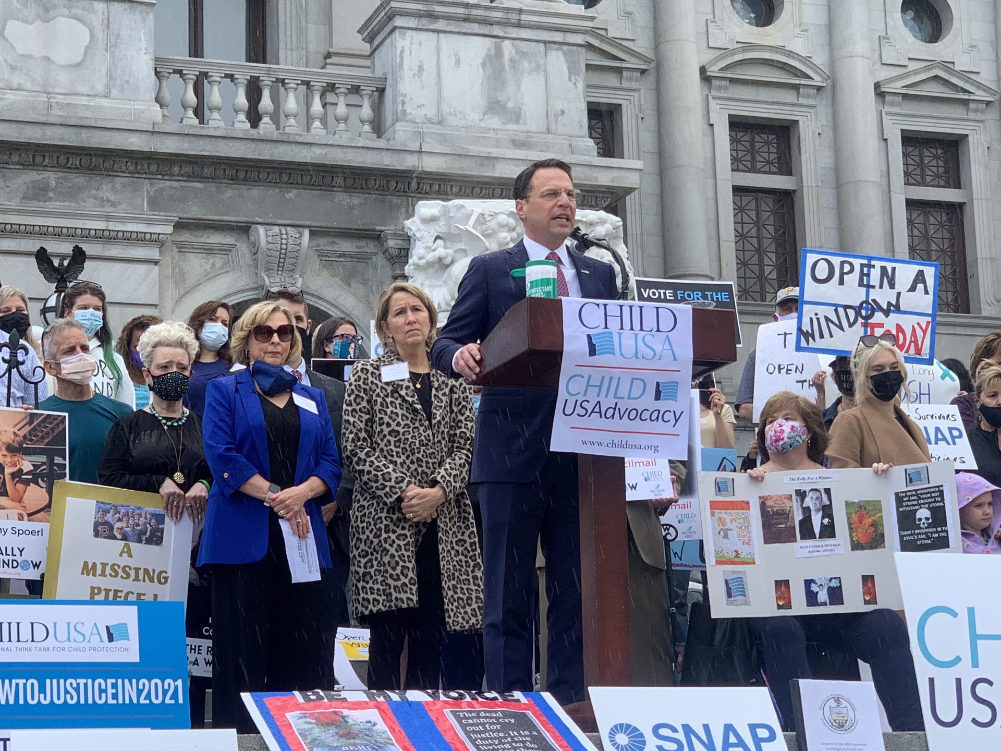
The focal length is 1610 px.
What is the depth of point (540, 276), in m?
5.234
